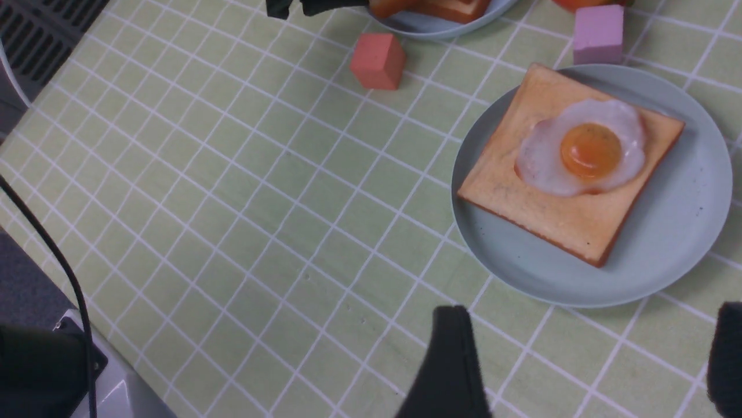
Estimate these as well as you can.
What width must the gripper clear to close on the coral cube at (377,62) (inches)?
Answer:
~1.9in.
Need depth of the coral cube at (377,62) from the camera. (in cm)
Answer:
~46.5cm.
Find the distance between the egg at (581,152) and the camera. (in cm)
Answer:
~36.1cm.
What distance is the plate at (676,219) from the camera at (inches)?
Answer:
~14.1in.
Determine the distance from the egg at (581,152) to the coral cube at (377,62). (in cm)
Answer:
~19.8cm.
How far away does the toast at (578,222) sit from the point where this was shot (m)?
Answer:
~0.366m.
